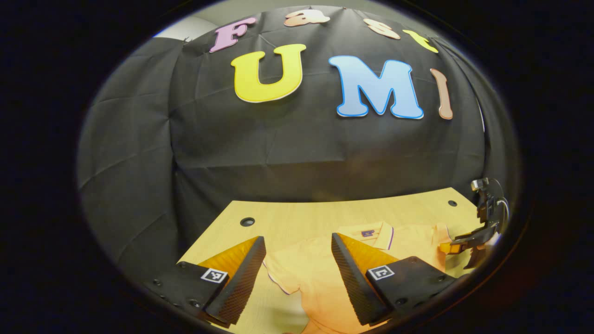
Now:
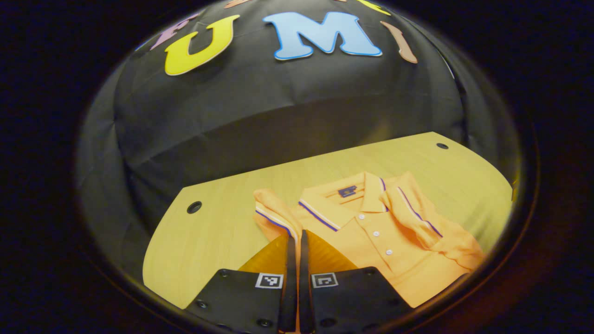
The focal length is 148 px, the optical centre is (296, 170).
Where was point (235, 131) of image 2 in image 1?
[293, 169]
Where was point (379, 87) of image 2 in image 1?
[412, 150]
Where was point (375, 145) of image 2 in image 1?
[398, 198]
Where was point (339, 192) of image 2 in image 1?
[362, 233]
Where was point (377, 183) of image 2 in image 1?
[389, 231]
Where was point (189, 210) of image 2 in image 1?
[242, 223]
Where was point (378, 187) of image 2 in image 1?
[388, 233]
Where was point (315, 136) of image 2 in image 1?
[353, 185]
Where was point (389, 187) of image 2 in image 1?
[396, 234]
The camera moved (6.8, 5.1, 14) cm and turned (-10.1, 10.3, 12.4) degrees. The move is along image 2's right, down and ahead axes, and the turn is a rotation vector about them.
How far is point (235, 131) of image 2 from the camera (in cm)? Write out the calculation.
Same point in image 1: (293, 169)
Lens distortion: too large to triangulate
Estimated depth ~ 43.7 cm
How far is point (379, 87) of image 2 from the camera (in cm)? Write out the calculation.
Same point in image 1: (412, 150)
Lens distortion: too large to triangulate
Estimated depth ~ 37.7 cm
